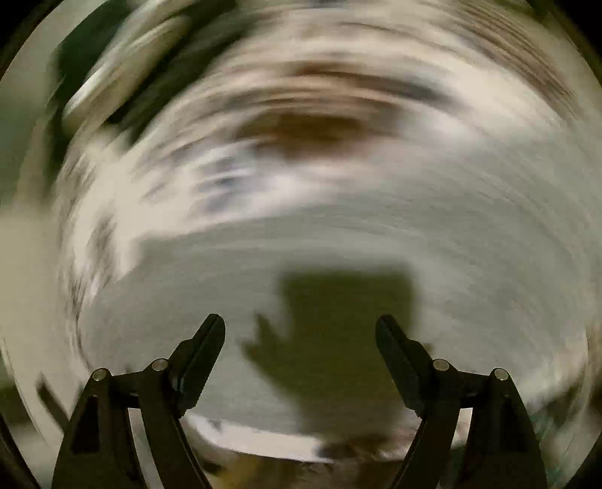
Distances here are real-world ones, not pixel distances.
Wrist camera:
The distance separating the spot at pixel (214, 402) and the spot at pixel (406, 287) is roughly 10.3 inches.
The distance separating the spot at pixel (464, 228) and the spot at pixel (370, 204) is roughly 2.8 inches.
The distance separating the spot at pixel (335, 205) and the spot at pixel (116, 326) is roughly 16.0 inches.
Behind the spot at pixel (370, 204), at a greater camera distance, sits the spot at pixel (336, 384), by 0.9 inches.
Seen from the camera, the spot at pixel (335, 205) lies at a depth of 6.5 inches.
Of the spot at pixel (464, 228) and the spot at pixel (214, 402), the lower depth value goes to the spot at pixel (464, 228).
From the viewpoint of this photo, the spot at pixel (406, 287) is 6.1 inches away.
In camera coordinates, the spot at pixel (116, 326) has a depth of 11.6 inches.
